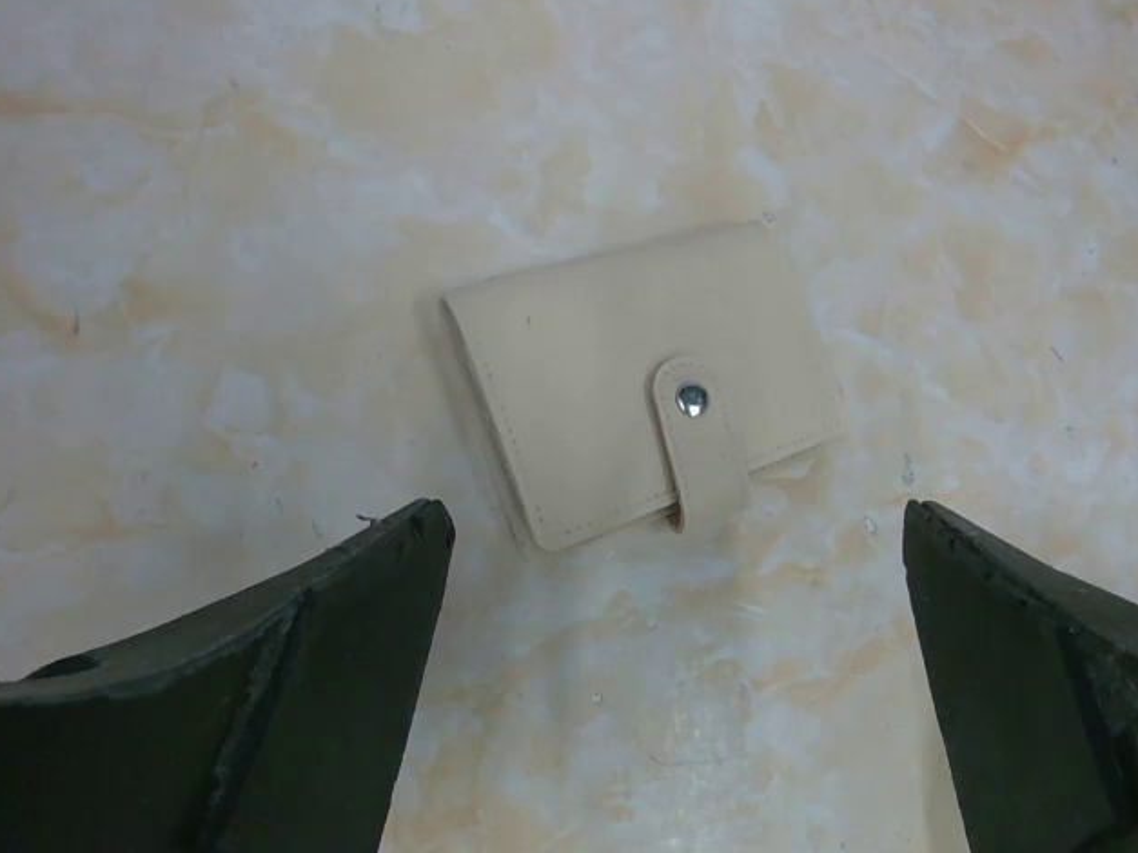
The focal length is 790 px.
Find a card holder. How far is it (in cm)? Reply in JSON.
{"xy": [645, 387], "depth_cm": 21.6}
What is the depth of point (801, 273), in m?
0.268
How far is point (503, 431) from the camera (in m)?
0.199
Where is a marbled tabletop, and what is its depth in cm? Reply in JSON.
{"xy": [166, 254], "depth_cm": 19.7}
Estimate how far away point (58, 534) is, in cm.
17.4
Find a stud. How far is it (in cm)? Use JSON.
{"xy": [692, 400], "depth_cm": 21.7}
